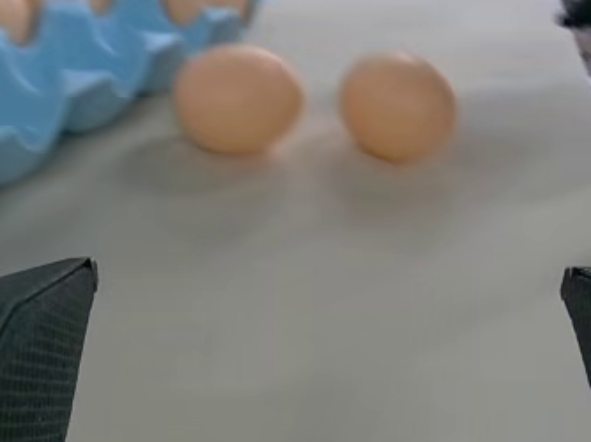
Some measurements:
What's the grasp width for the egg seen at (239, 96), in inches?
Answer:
2 inches
